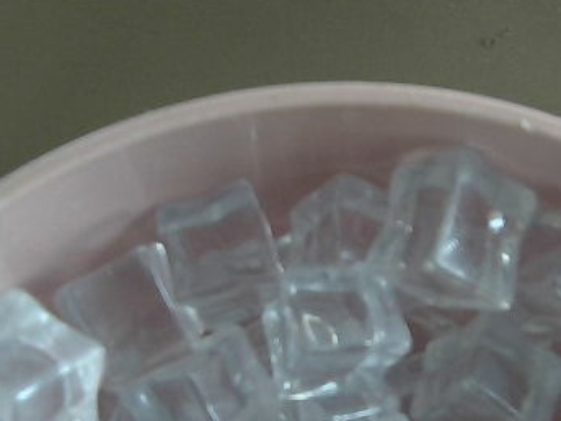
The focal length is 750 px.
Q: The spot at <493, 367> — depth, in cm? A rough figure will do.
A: 15
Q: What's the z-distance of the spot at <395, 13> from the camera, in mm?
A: 221
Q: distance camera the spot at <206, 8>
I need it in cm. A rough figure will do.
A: 22
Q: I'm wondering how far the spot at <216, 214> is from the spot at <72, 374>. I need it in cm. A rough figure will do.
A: 4
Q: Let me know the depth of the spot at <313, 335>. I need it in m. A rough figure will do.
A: 0.15
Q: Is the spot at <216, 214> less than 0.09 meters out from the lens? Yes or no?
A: no
